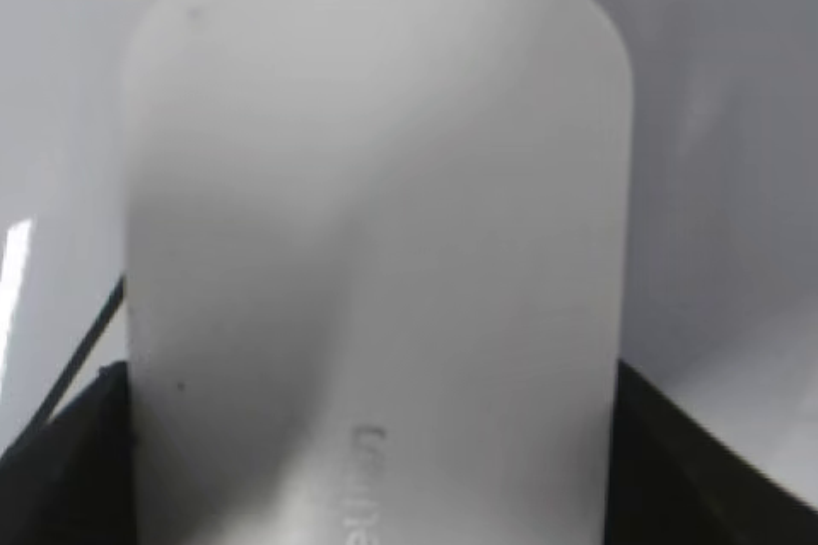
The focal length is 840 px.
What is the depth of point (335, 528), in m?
0.104
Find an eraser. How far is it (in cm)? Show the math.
Location: (378, 287)
Endpoints: (128, 321), (619, 321)
Size in the image = 619 - 128 = 491 px
Real size ≈ 5.8 cm
Distance from the camera = focal length × real size / size in the image = 840 × 5.8 / 491 = 9.9 cm
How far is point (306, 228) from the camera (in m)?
0.098
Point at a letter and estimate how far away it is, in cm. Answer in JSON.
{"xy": [362, 537], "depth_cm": 10.4}
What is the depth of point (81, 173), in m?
0.132
